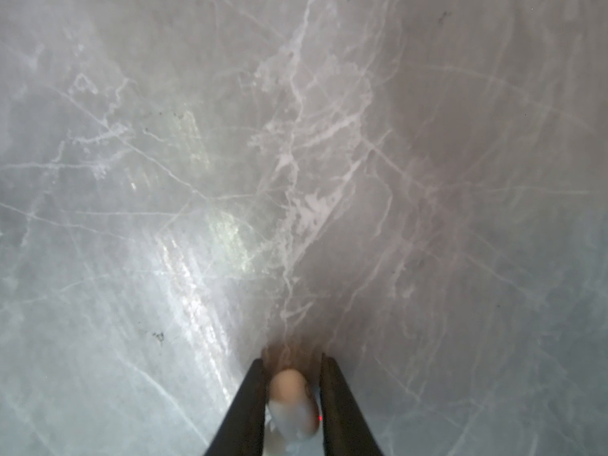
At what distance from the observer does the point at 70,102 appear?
0.275ft

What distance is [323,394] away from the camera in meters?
0.083

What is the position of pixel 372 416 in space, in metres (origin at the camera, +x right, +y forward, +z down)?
(0.025, 0.101, 0.064)

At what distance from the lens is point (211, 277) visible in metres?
0.093

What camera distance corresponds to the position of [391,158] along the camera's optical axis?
8.9 centimetres

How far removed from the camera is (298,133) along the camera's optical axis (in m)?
0.087

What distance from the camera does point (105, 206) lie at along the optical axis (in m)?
0.089

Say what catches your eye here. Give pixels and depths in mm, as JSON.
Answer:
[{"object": "white earbud", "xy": [292, 401], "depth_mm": 88}]

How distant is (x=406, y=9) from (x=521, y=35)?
0.120 feet

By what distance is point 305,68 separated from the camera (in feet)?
0.276

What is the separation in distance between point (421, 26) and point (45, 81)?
0.121 m

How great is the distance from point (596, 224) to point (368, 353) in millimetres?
85

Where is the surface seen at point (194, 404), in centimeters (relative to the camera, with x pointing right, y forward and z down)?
(-4.0, 9.9, 6.0)

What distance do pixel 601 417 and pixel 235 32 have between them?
0.177m

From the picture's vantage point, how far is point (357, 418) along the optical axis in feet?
0.231
